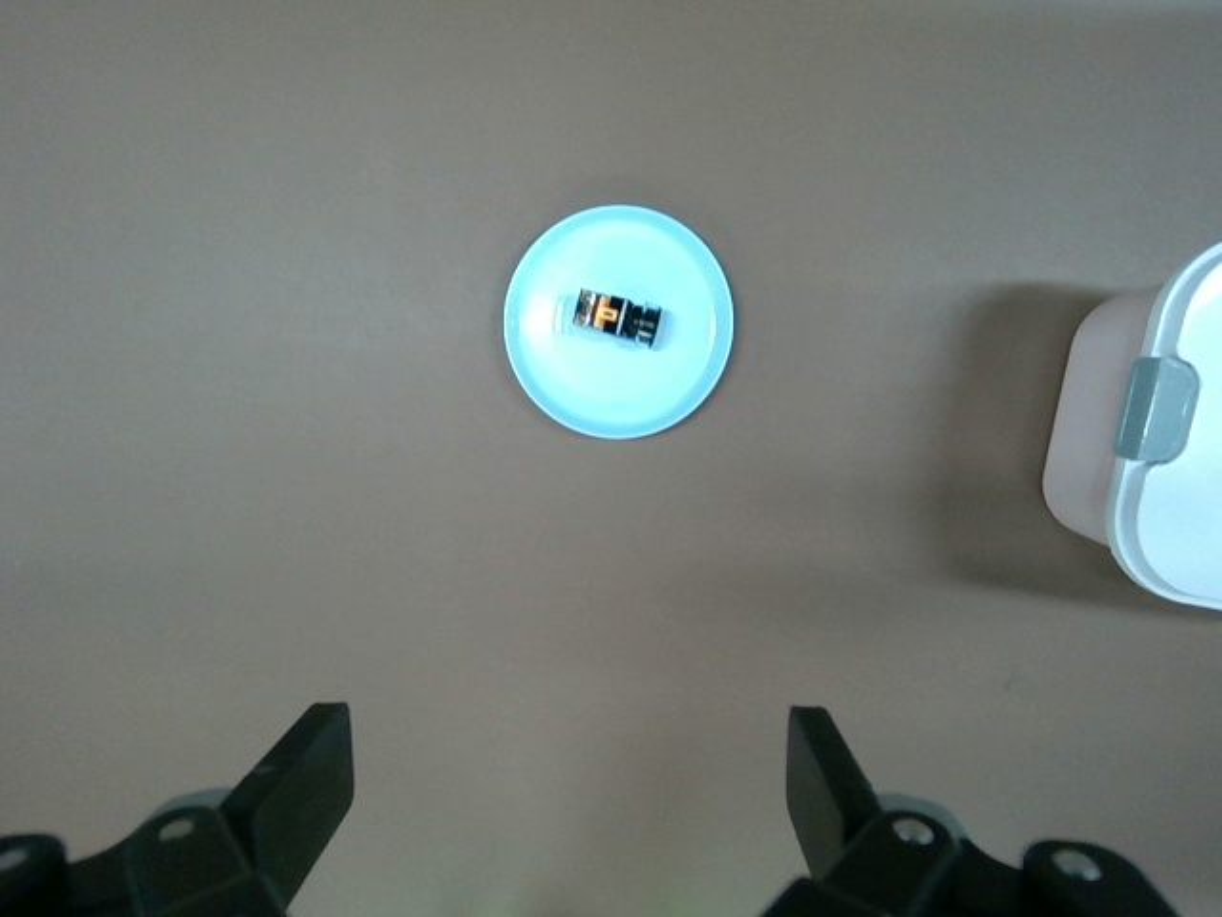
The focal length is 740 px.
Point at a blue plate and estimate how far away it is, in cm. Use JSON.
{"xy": [608, 386], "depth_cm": 61.5}
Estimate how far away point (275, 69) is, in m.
0.597
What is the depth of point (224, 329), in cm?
62.4
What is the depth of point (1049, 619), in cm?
63.3
